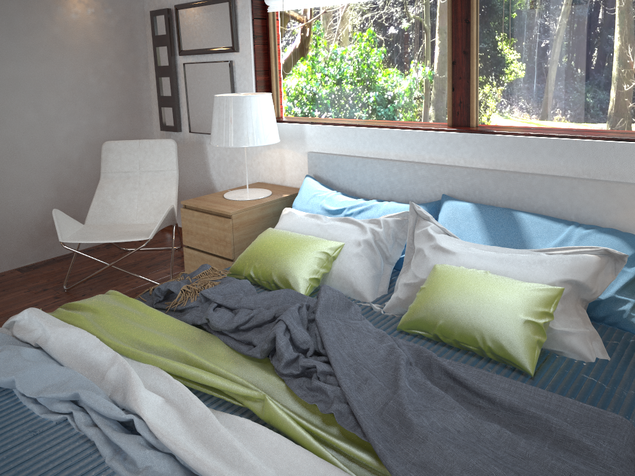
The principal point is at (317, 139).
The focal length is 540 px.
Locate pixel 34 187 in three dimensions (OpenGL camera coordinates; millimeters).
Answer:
(-1888, -318, -3609)

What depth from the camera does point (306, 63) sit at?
335 centimetres

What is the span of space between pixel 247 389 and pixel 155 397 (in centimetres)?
25

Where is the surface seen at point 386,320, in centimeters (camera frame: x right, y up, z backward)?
(26, -67, -200)

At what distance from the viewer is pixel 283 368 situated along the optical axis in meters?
1.49

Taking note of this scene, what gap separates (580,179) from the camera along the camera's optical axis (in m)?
2.22

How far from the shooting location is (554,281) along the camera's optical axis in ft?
5.93

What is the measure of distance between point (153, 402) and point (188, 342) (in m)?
0.31

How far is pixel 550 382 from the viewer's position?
5.19 feet

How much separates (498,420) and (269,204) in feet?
6.22

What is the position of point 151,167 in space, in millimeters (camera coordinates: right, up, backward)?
(-1103, -181, -3596)

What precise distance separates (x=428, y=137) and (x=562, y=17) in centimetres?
81

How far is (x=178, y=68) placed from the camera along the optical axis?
3.96 m

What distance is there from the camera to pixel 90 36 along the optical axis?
3842mm

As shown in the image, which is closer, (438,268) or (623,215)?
(438,268)

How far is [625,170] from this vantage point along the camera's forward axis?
84.4 inches

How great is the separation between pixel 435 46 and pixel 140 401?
208cm

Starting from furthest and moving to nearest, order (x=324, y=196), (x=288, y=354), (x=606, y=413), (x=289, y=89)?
(x=289, y=89), (x=324, y=196), (x=288, y=354), (x=606, y=413)

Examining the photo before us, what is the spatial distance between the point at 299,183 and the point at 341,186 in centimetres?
36

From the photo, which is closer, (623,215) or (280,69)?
(623,215)

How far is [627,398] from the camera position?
1500mm

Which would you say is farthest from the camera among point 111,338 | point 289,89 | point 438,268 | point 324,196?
point 289,89

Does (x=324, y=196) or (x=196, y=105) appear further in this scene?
(x=196, y=105)
